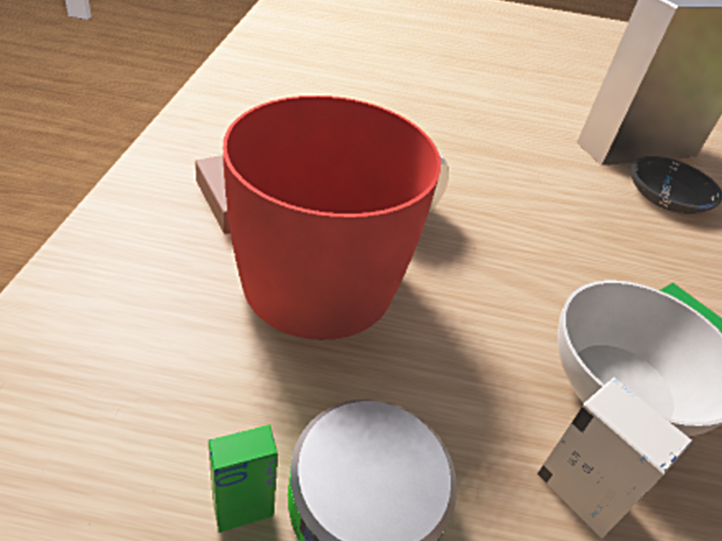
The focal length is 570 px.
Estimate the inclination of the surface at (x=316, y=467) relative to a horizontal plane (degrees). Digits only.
0
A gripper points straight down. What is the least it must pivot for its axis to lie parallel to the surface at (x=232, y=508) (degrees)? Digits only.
0
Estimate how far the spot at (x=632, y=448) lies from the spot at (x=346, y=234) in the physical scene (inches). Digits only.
6.9
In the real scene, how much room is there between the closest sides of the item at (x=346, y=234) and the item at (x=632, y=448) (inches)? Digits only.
5.1
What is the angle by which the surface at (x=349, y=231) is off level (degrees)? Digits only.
89
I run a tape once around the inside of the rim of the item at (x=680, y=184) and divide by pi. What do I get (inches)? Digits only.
3.1
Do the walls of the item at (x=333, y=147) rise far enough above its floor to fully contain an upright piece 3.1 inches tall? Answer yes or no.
yes
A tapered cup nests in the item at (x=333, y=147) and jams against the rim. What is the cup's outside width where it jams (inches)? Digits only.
5.2
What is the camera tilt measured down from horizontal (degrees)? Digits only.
44
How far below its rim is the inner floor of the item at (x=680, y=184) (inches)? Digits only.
0.6
